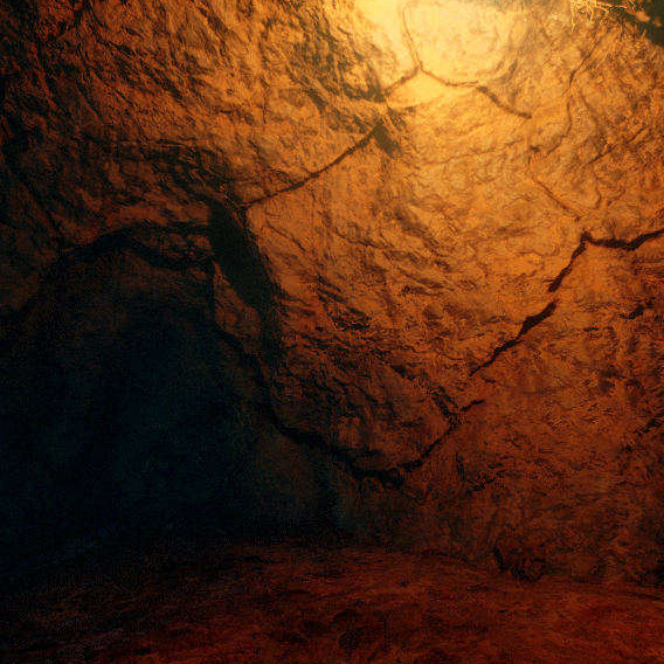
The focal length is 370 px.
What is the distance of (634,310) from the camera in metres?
3.06

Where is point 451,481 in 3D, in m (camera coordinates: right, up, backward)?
(1.05, -1.31, -3.27)

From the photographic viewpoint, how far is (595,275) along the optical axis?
3223 millimetres

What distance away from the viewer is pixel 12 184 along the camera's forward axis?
3.75m

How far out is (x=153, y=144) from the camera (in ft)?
12.8

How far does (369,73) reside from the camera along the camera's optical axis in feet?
12.0

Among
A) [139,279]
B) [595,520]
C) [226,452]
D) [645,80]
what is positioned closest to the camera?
[595,520]

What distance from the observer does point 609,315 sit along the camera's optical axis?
10.1 feet

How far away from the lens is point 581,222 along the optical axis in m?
3.42

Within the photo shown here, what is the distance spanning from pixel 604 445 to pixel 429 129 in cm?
318

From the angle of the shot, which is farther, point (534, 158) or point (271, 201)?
point (271, 201)

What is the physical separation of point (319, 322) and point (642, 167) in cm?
360

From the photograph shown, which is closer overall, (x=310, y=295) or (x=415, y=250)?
(x=415, y=250)

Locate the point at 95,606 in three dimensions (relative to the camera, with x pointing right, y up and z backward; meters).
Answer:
(-1.49, -1.73, -2.38)

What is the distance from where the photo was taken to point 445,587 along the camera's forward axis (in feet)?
7.42

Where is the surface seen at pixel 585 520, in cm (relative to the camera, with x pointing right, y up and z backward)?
(159, -118, -232)

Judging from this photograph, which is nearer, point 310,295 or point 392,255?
point 392,255

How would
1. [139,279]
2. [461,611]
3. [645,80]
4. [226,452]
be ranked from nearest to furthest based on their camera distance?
1. [461,611]
2. [645,80]
3. [139,279]
4. [226,452]

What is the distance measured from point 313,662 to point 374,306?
3.32 meters

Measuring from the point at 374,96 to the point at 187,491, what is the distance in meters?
5.37

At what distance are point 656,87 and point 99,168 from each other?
212 inches

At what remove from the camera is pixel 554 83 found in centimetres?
362

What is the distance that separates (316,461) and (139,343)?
3.07 m
